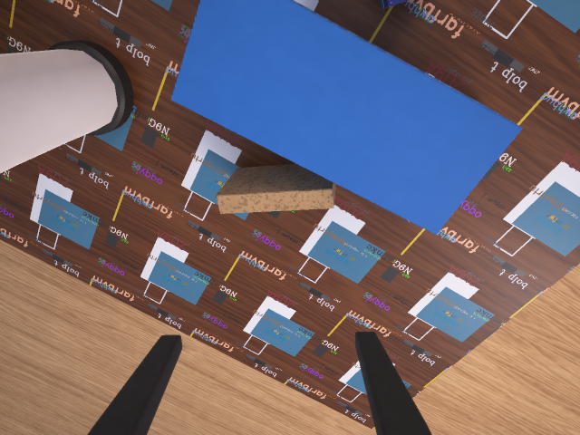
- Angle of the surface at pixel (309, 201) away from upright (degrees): 90
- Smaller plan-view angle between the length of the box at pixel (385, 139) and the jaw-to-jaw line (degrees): 27
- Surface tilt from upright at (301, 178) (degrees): 0
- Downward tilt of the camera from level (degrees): 61
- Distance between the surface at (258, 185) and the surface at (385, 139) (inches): 5
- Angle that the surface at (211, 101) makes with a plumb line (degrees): 90
